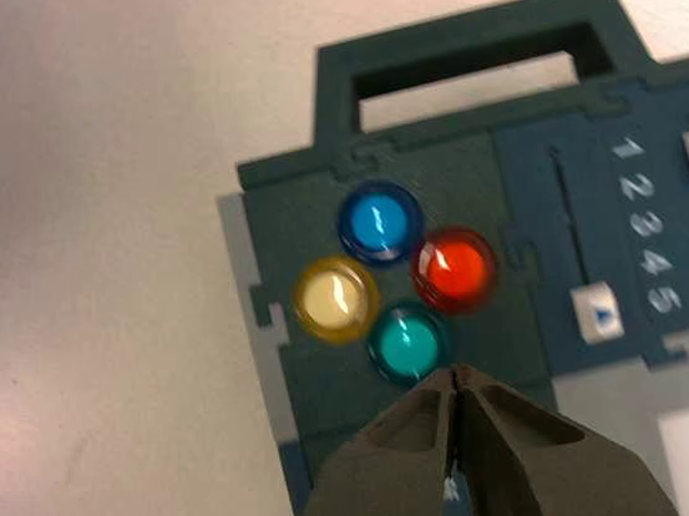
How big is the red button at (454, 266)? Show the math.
Real size ≈ 3.3 cm
Edge pixels: (454, 227), (454, 313)
Size in pixels = 313 - 227 = 86 px
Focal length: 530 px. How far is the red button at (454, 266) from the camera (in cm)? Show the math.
Depth = focal length * real size / size in pixels = 530 * 3.3 / 86 = 20.3 cm
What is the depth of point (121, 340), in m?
0.298
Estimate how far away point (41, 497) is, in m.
0.298
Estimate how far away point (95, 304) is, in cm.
29.8
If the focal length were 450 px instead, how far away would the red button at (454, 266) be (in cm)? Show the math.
Depth = focal length * real size / size in pixels = 450 * 3.3 / 86 = 17.3 cm
